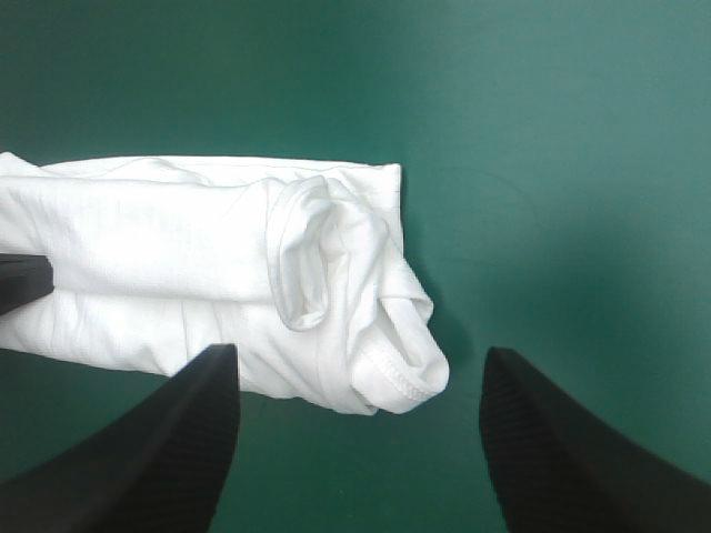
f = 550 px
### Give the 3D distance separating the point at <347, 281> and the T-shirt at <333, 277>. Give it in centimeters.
0.6 cm.

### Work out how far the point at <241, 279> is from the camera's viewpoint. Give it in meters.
0.237 m.

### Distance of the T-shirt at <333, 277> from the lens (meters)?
0.241 m.

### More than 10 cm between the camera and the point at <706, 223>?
Yes.

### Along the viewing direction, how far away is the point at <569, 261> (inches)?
8.9 in.

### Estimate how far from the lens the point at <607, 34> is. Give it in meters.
0.221 m.

